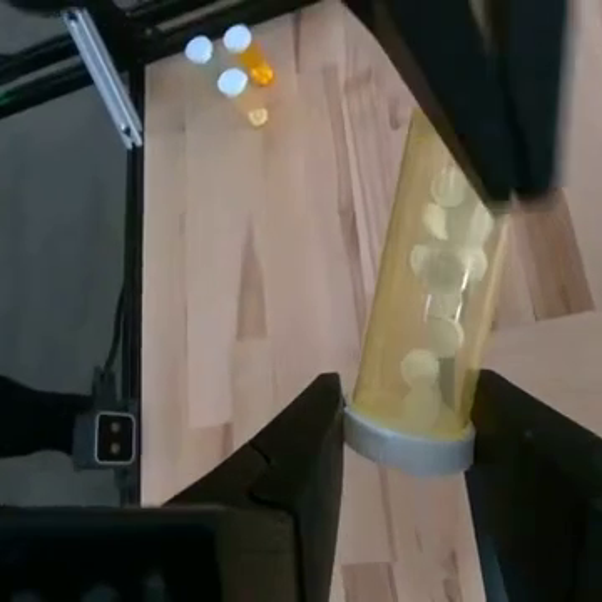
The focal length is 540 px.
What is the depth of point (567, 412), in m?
0.257
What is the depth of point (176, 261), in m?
0.535
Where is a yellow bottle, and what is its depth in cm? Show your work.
Location: (241, 47)
Edges: (231, 29), (265, 85)
Span in pixels = sqrt((265 - 231)^2 + (85 - 29)^2) = 66 px
Real span: about 6.2 cm
Depth = focal length * real span / span in pixels = 540 * 6.2 / 66 = 50.7 cm
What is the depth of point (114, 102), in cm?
57.9
